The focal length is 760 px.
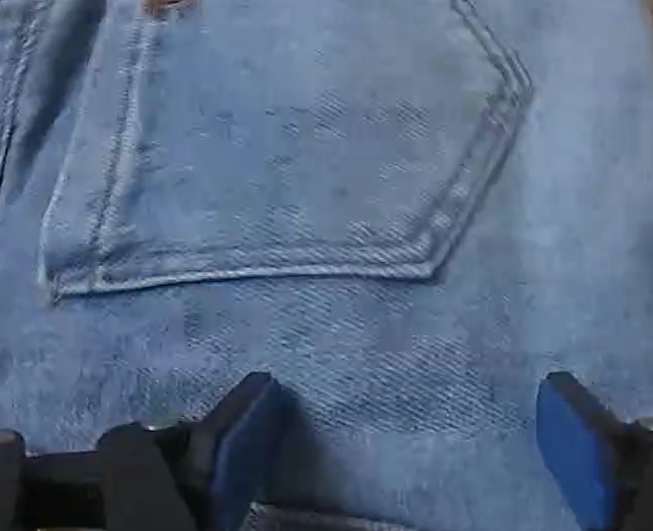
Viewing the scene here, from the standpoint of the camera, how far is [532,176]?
173 mm

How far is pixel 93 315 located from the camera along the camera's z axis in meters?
0.17

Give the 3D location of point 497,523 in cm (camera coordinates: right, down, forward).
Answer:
(3.1, 4.9, 13.6)

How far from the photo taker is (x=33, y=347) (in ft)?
0.54

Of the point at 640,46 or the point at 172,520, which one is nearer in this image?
the point at 172,520

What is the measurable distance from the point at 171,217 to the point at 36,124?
0.194 feet

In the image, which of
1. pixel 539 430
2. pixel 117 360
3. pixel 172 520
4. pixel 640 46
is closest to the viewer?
pixel 172 520

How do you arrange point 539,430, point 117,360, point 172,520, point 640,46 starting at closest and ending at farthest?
1. point 172,520
2. point 539,430
3. point 117,360
4. point 640,46

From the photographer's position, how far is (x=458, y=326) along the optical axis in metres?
0.16

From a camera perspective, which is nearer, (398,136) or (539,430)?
(539,430)

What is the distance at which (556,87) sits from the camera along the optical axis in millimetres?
185

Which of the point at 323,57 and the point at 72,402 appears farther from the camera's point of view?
the point at 323,57

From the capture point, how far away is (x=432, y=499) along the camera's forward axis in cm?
14.0

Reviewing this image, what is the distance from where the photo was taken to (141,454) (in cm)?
9.3

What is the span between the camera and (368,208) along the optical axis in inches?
6.75

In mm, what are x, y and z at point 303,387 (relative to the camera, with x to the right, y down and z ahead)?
(-5, 25, 153)

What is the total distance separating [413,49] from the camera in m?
0.19

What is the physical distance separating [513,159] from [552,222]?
0.75 inches

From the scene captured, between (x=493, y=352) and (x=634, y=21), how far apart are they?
110 millimetres

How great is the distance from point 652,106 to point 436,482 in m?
0.11

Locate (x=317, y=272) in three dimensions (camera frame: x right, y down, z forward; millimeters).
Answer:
(-2, 2, 165)

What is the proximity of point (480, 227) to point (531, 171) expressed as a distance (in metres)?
0.02

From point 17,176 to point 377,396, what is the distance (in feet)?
0.37
